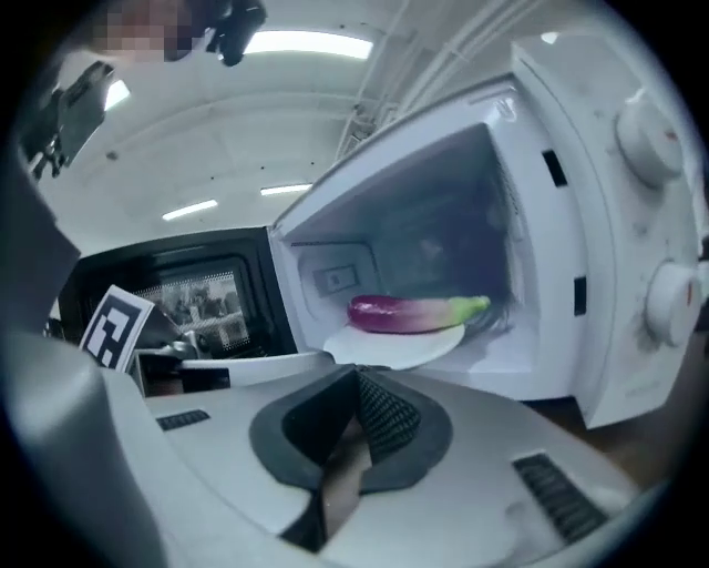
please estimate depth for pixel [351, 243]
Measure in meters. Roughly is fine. approx. 0.37 metres
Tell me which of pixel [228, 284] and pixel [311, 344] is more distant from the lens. pixel [311, 344]
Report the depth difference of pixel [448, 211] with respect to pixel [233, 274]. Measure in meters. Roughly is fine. approx. 0.09 metres
